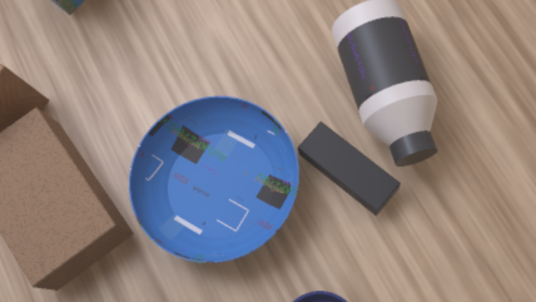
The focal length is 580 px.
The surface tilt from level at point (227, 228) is 0 deg.
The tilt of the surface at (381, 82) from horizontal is 21 deg.
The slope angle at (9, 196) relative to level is 0 deg.
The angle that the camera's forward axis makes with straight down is 19 deg.
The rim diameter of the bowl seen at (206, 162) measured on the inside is 11.5 cm.
